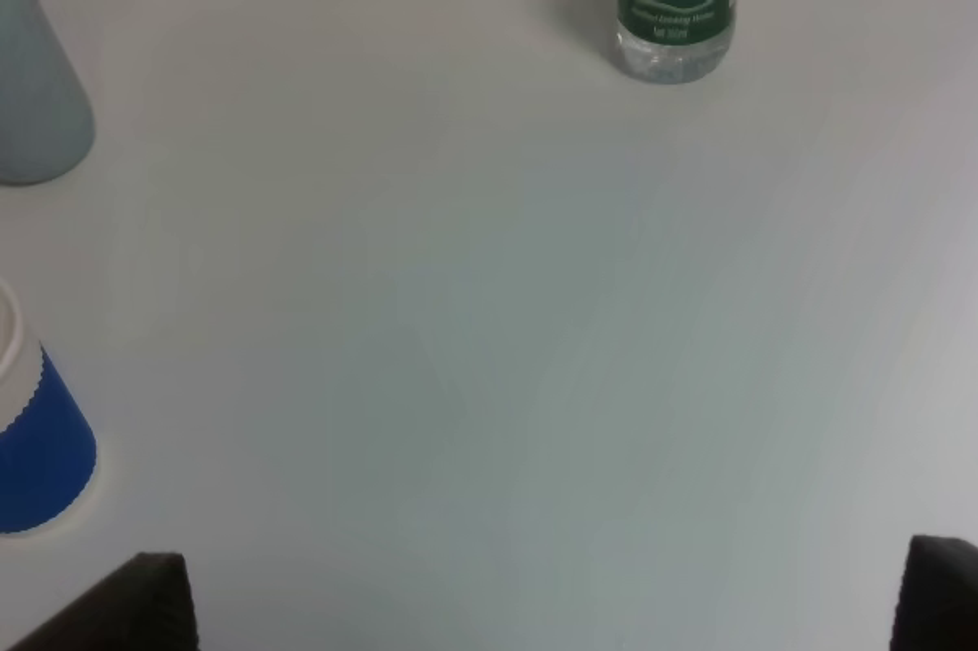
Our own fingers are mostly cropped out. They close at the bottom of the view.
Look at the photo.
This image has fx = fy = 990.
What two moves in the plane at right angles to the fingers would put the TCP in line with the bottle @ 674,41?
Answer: 8.5 centimetres to the right / 4.2 centimetres up
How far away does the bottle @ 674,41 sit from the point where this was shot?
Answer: about 49.6 centimetres
